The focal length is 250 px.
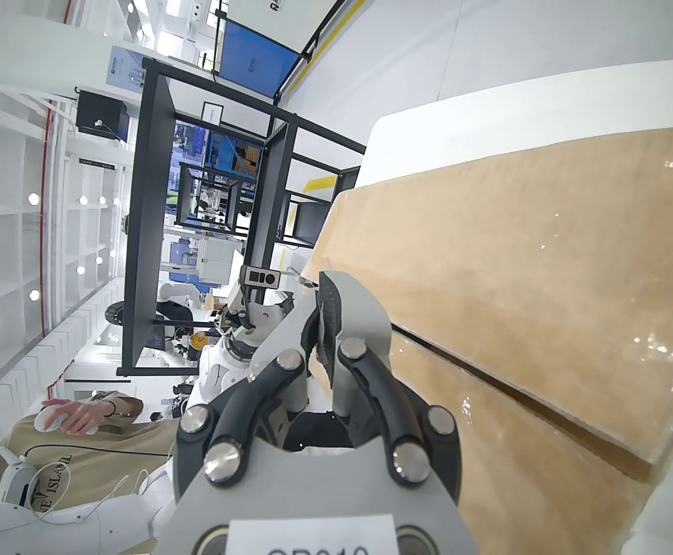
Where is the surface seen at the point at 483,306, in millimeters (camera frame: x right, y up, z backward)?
(85, -20, -137)

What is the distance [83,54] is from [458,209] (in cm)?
351.8

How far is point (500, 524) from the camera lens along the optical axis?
11.3 centimetres

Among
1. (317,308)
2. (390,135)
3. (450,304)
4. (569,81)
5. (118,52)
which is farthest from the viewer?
(118,52)

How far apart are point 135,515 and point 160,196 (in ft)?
2.35

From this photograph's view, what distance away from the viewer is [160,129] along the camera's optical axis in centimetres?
60.2

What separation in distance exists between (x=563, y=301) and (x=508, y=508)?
103 millimetres

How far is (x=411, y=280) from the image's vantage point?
185 mm

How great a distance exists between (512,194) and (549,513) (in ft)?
0.50

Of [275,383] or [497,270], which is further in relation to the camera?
[497,270]

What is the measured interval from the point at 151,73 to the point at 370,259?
2.055ft

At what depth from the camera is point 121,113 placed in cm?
234.7

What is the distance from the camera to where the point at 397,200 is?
219 mm

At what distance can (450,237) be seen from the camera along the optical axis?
16.4 centimetres

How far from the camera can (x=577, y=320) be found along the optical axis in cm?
10.1

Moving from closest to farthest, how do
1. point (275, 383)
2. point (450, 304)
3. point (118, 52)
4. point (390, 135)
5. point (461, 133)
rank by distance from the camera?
point (275, 383) → point (450, 304) → point (461, 133) → point (390, 135) → point (118, 52)

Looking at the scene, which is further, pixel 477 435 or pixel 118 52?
pixel 118 52

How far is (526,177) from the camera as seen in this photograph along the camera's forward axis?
0.13 m

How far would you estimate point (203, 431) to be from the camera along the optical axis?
0.07 metres

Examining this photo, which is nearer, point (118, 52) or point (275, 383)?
point (275, 383)

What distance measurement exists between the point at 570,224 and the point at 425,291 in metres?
0.09

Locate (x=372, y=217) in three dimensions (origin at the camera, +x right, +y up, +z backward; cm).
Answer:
(4.2, 5.1, -24.6)

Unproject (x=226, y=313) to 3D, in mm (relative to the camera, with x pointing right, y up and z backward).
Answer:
(-132, -57, -333)
